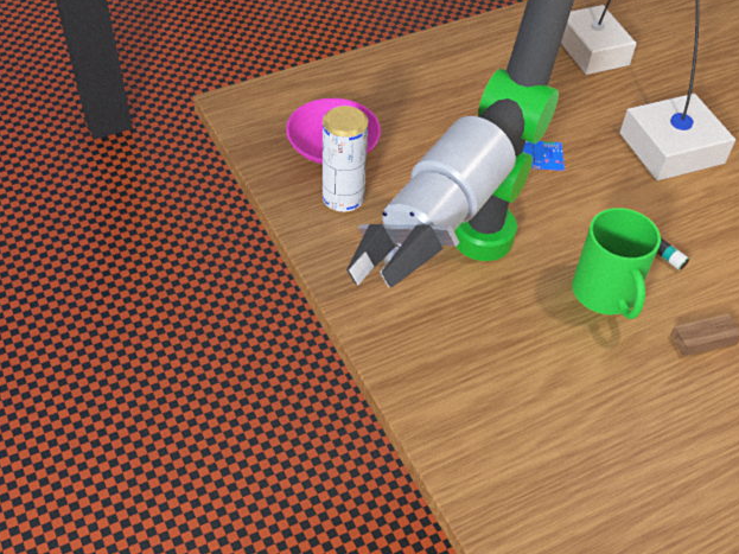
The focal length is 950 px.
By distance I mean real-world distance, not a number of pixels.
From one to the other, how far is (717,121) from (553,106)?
15.76 inches

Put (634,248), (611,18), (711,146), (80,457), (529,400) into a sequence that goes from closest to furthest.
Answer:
(529,400), (634,248), (711,146), (611,18), (80,457)

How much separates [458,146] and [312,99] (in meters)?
0.491

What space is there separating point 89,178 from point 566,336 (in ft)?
5.431

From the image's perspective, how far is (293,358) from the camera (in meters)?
2.088

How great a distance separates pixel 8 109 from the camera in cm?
256.7

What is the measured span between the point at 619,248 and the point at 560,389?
20.0 cm

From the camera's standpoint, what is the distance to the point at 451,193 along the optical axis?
86.3 cm

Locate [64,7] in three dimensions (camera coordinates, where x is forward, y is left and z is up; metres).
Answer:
(2.189, 0.702, 0.620)

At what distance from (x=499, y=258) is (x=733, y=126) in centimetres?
43.6

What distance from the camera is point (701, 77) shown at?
1.396 m

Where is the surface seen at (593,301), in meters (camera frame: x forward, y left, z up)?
(1.101, -0.259, -0.029)

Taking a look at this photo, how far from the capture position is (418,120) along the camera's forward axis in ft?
4.303

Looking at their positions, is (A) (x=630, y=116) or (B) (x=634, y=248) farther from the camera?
(A) (x=630, y=116)

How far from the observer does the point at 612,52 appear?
1.372 meters

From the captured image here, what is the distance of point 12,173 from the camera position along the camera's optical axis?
241.4 centimetres

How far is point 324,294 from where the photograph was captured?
1.111 metres

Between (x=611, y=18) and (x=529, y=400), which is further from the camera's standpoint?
(x=611, y=18)

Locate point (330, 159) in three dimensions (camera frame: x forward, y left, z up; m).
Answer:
(1.129, 0.046, 0.139)

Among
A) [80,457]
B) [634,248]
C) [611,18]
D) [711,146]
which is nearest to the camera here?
[634,248]

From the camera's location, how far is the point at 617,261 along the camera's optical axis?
40.89 inches

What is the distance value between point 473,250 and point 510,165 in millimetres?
234
